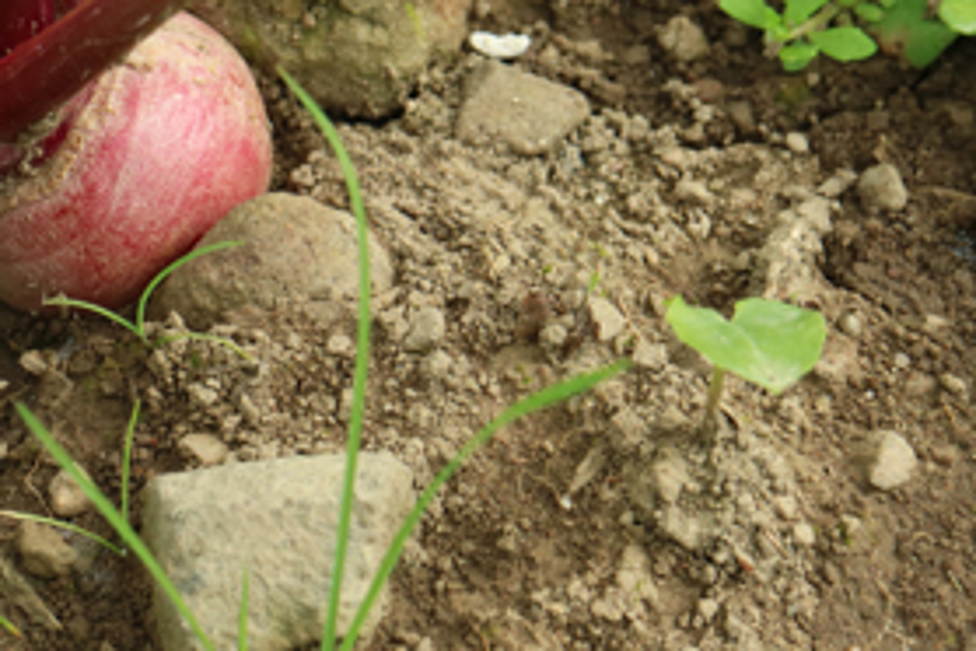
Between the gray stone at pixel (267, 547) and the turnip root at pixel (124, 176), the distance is 7.3 cm.
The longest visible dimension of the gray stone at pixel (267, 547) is 4.3 cm.
